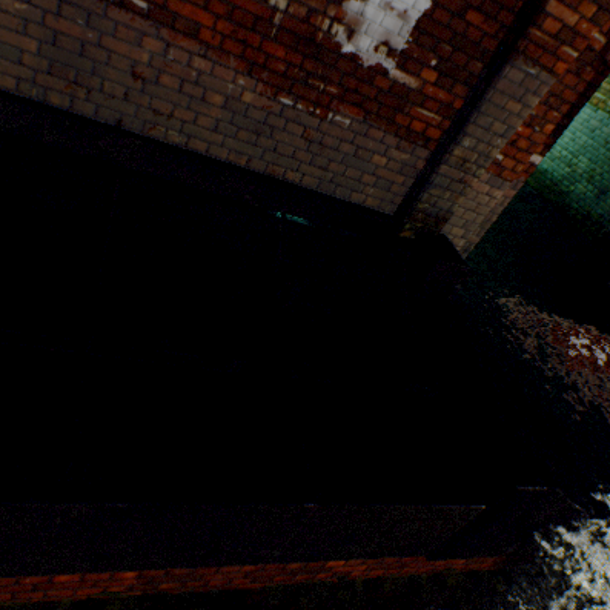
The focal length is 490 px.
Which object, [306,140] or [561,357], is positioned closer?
[306,140]

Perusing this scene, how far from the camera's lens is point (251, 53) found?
3.19m

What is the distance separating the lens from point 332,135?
3734 millimetres

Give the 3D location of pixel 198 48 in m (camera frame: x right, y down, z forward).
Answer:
(-0.69, -1.69, 3.10)

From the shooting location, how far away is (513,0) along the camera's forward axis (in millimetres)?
3318

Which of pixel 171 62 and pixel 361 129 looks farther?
pixel 361 129

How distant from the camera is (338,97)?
3.53 m

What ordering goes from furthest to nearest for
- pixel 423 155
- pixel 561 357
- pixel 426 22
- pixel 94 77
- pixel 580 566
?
pixel 561 357 > pixel 580 566 > pixel 423 155 > pixel 426 22 > pixel 94 77

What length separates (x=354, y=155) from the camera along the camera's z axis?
3.90 m

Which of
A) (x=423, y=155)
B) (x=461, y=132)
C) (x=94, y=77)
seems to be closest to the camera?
(x=94, y=77)

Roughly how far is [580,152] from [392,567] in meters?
7.71

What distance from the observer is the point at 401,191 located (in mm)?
4240

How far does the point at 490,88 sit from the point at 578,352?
4.08m

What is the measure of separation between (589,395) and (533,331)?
0.96m

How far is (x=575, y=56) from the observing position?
11.4 feet

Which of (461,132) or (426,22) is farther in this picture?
(461,132)

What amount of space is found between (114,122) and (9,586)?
2832mm

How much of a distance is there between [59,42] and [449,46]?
262 centimetres

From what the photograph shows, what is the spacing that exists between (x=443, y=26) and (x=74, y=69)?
250 centimetres

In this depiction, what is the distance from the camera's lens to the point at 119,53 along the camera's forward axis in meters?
3.02

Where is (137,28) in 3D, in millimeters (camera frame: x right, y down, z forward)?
(-1042, -1732, 2946)

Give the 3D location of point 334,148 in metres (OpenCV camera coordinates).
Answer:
(0.23, -1.26, 3.81)

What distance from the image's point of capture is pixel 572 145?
338 inches
